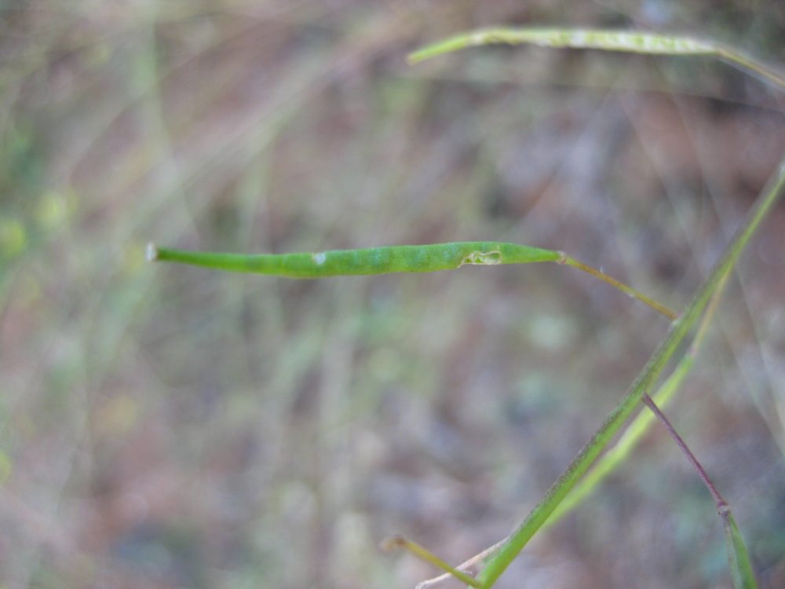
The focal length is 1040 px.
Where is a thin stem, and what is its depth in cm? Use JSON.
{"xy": [621, 287], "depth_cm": 10.7}
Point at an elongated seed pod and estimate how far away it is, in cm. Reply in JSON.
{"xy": [364, 260], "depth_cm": 9.5}
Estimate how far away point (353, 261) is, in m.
0.095
